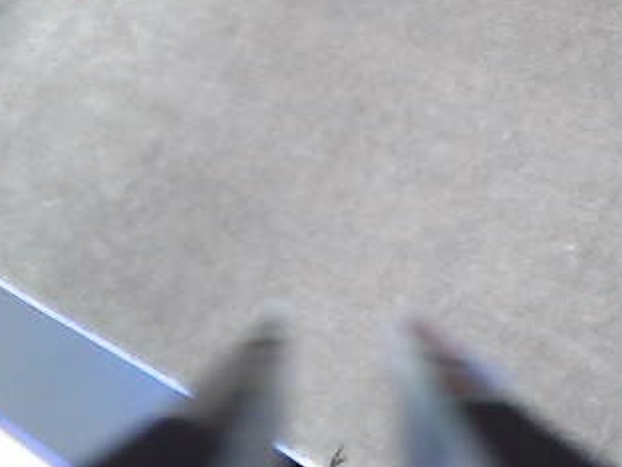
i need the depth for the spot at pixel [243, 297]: The depth of the spot at pixel [243, 297] is 15.0 inches.
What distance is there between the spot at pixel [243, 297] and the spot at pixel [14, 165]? The spot at pixel [14, 165] lies at a distance from the spot at pixel [243, 297] of about 5.8 inches.
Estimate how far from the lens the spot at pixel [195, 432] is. The estimated depth of the spot at pixel [195, 432] from the camera is 3.7 inches.
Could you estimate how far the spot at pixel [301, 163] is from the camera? The distance between the lens and the spot at pixel [301, 163] is 15.4 inches.
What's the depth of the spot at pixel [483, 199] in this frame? Seen from the camera, the spot at pixel [483, 199] lies at a depth of 14.1 inches.
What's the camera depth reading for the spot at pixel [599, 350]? The image puts the spot at pixel [599, 350] at a depth of 12.8 inches.
